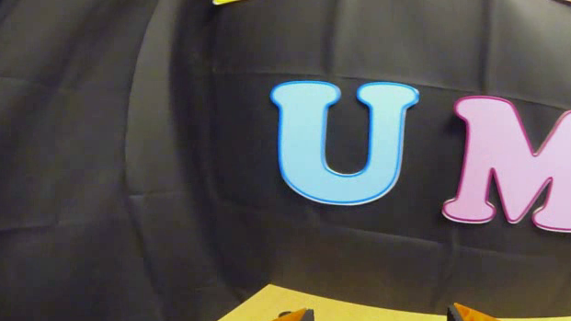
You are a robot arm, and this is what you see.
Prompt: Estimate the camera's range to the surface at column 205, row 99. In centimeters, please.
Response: Close to 78.4 cm.

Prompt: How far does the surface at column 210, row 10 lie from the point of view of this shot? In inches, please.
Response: 29.8 in, roughly.

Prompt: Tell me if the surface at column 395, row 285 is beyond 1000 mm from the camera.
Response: No.

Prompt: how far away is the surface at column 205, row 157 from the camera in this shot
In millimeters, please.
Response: About 808 mm.

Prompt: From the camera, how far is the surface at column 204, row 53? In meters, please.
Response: Looks like 0.769 m.

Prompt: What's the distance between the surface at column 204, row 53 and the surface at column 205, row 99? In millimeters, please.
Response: Estimated: 150 mm.

